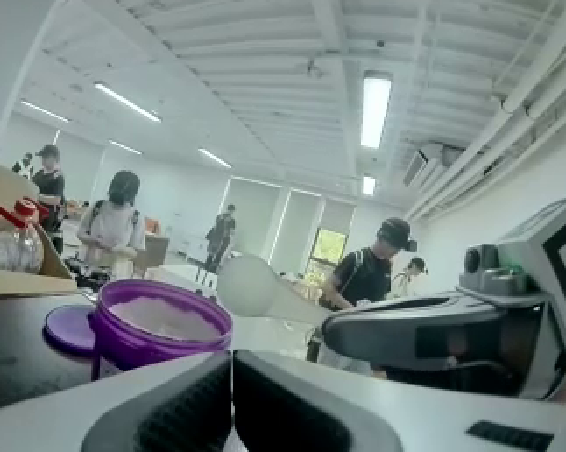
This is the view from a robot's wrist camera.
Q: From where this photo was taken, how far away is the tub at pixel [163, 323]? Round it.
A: 1 ft
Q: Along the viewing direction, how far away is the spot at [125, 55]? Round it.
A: 8 ft
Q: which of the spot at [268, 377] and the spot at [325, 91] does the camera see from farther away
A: the spot at [325, 91]
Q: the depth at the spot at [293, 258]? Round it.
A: 15 ft
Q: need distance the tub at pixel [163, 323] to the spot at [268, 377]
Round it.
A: 1 ft
